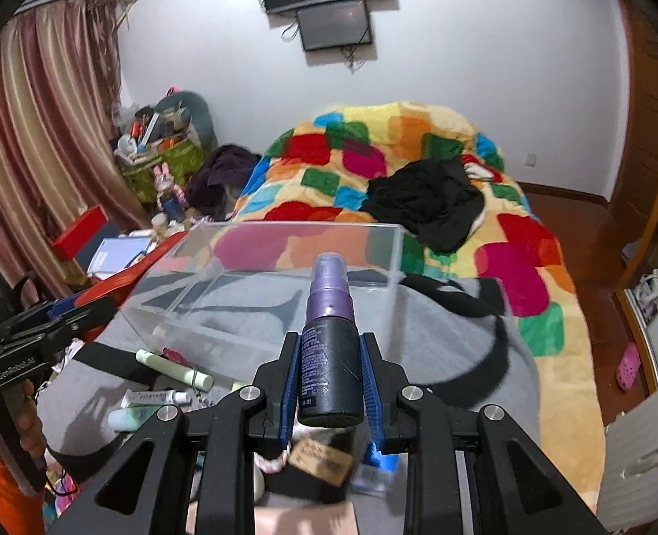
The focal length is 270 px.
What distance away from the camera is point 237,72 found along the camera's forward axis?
53.43 inches

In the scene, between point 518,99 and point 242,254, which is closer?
point 242,254

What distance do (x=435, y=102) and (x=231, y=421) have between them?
1.77 m

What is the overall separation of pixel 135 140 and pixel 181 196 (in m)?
1.00

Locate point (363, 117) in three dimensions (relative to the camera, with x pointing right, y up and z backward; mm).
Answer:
(111, 482, -780)

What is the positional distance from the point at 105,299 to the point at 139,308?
6.1cm

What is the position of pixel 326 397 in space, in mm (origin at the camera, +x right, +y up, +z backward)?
(-1, -45, -87)

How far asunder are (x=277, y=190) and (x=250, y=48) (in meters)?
1.33

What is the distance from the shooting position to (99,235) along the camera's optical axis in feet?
2.79

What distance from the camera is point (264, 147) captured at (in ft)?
5.66

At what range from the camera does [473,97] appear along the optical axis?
124.0 centimetres

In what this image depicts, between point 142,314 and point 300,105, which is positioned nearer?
point 142,314

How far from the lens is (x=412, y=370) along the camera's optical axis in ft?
0.70

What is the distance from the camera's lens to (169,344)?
0.22m

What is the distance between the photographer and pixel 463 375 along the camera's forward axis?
0.20 metres

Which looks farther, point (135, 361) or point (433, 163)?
point (433, 163)

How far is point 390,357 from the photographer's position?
22.7 centimetres

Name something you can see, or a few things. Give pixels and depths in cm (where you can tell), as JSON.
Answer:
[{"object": "dark spray bottle", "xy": [329, 357], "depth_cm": 9.9}, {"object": "wall-mounted screen", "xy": [334, 24]}, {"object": "clear plastic bin", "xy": [266, 286]}, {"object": "grey blanket", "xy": [443, 357], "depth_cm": 21.7}, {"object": "patchwork quilt", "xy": [376, 158], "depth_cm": 77.7}]
